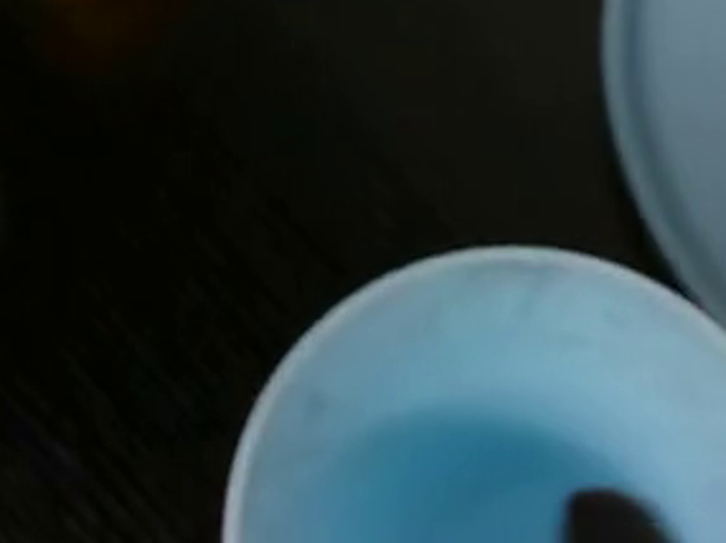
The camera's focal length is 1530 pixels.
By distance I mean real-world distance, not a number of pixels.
line length the spot at (x=191, y=521) to the spot at (x=673, y=77):
135mm
the spot at (x=559, y=163) camera range:
326mm
camera depth of the spot at (x=232, y=209):
329mm
